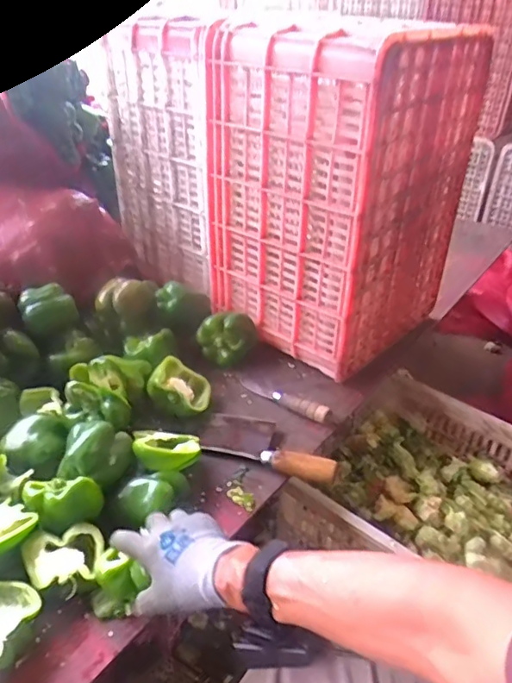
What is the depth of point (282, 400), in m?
0.80
